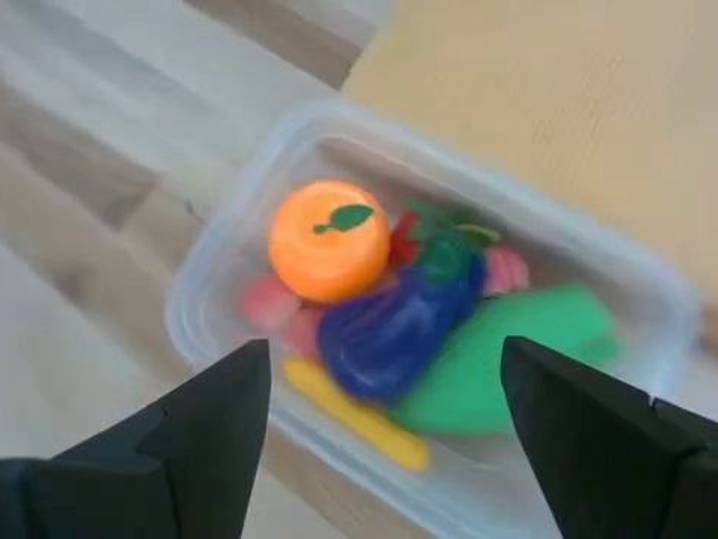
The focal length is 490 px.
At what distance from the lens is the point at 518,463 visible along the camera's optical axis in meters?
0.21

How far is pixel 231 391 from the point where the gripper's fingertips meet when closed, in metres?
0.04

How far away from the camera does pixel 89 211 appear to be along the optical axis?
262mm

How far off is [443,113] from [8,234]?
245mm

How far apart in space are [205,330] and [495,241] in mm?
124

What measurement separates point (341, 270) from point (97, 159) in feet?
0.56

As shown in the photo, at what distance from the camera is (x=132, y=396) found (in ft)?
0.78

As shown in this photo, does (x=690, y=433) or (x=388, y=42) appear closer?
(x=690, y=433)

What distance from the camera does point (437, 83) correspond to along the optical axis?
23.4cm

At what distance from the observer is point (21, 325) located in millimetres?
251

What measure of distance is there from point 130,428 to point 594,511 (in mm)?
70

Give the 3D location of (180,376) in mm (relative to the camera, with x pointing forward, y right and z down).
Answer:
(236, -88, 53)

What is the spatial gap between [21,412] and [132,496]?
9.76 inches

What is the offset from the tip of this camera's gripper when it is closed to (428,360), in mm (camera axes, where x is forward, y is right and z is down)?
(76, 20, 15)

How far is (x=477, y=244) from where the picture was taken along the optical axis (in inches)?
7.64

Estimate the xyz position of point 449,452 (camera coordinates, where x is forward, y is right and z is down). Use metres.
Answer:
(0.215, 0.040, 0.081)

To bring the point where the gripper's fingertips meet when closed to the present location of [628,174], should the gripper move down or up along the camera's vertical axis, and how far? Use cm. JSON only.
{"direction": "up", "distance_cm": 5.7}

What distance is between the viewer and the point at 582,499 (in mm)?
78

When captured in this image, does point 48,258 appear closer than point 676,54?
No

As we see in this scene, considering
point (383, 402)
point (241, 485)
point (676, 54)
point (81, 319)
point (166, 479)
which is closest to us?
point (166, 479)

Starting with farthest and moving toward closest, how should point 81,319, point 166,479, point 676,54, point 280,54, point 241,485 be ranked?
point 280,54 > point 81,319 > point 676,54 > point 241,485 > point 166,479

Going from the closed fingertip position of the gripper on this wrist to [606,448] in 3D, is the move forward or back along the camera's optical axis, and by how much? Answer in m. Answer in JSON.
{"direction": "back", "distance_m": 0.038}

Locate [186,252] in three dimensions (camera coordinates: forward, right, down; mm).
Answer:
(251, -90, -9)

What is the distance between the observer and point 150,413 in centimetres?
6.9

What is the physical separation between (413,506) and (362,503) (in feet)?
0.19

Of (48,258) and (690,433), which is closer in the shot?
(690,433)

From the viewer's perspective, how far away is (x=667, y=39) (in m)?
0.21
